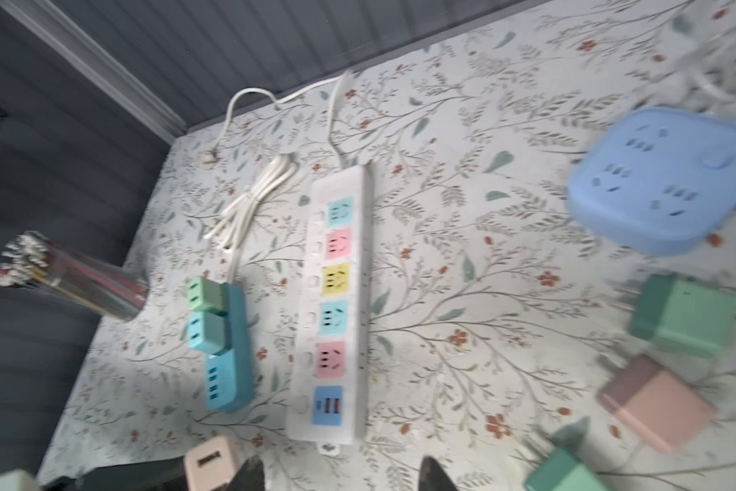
If you kept only the pixel columns with index above width / 2, would the plug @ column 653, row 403 still be visible? Answer: yes
In the camera's view, which way would the white power strip need to slide to line up with the plug: left or right? Answer: right
In a depth map from this camera where larger values mean farther, would the plug have a larger value than the white power strip? Answer: no
With only the camera's flash as light, would the plug receive less flash light than the white power strip? Answer: no
